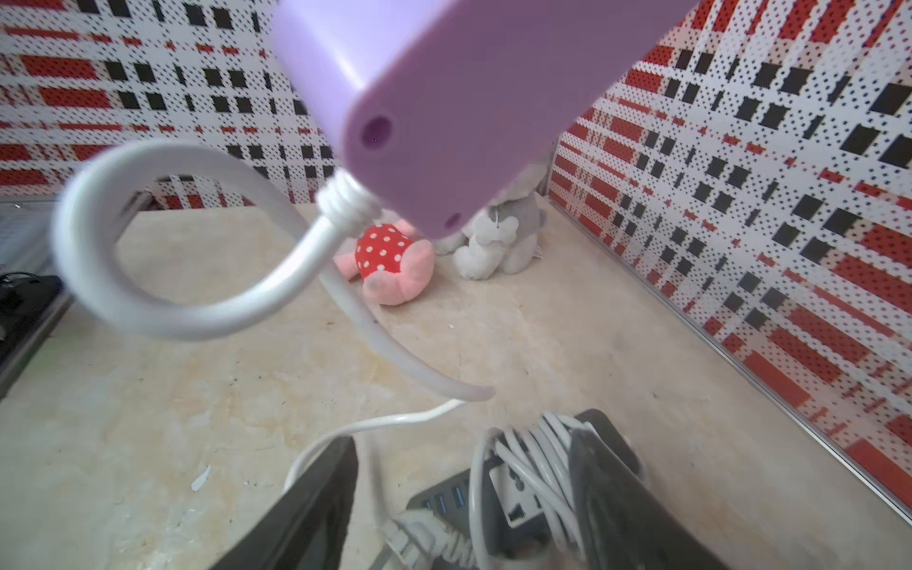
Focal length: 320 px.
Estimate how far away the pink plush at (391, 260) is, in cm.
37.0
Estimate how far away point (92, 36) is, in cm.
40.7
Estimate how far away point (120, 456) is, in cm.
24.2
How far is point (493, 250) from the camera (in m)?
0.423
